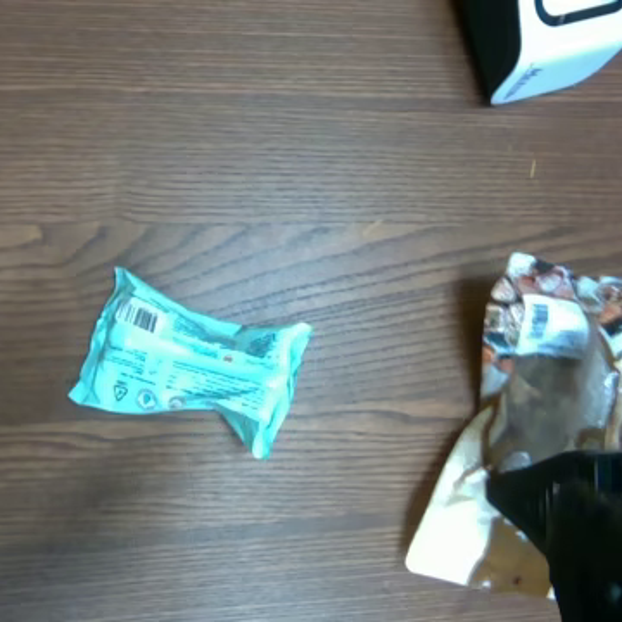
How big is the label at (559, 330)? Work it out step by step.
True span ≈ 4.2 cm
Opposite edges: (523, 324), (588, 335)
Span in pixels = √((588 - 523)² + (335 - 324)²) = 66 px
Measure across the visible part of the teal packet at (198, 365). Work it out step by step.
True span ≈ 12.7 cm
Opposite edges: (93, 333), (293, 394)
Span in pixels = √((293 - 93)² + (394 - 333)²) = 209 px
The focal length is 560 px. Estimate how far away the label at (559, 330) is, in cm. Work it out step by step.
Depth = focal length · true span / span in pixels = 560 · 4.2 / 66 = 35.6 cm
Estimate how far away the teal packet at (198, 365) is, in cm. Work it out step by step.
Depth = focal length · true span / span in pixels = 560 · 12.7 / 209 = 34.0 cm
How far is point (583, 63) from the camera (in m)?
0.377
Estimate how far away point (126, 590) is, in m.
0.343
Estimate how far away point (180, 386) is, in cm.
32.7
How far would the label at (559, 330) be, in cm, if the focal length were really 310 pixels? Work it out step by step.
Depth = focal length · true span / span in pixels = 310 · 4.2 / 66 = 19.7 cm
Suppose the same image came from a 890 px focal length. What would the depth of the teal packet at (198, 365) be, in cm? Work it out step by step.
Depth = focal length · true span / span in pixels = 890 · 12.7 / 209 = 54.1 cm
